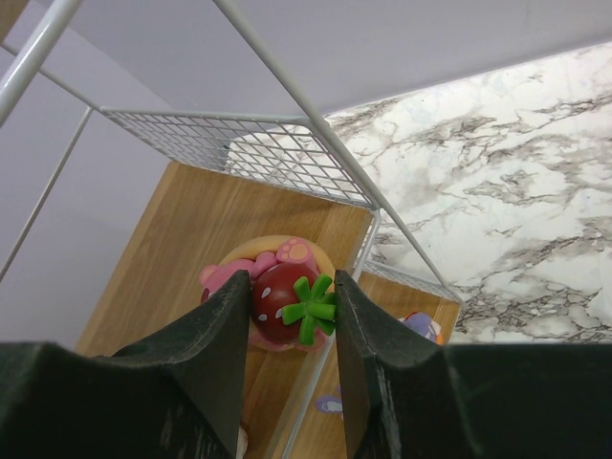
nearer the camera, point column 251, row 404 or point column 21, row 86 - Point column 21, row 86.
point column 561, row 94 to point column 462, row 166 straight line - 0.13 metres.
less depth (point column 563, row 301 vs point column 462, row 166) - Point column 563, row 301.
